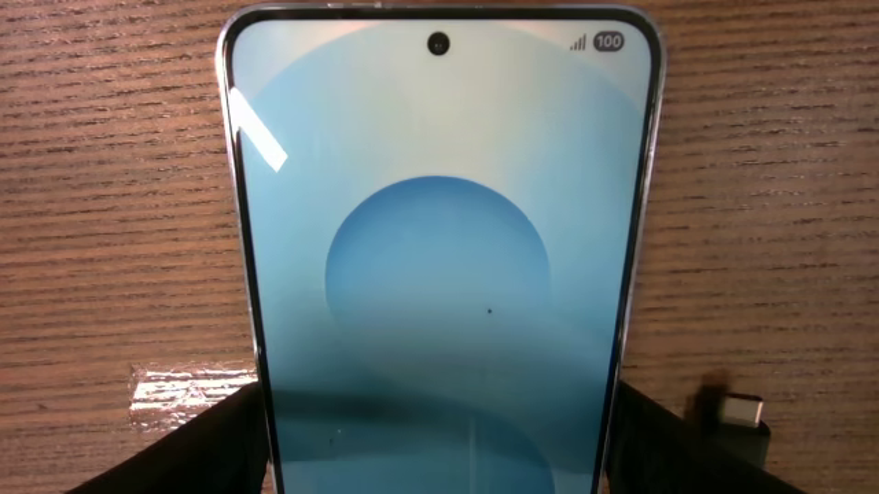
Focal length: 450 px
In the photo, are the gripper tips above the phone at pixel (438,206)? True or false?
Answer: false
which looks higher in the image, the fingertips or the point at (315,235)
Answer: the point at (315,235)
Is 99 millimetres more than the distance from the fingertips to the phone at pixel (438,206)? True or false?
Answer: true
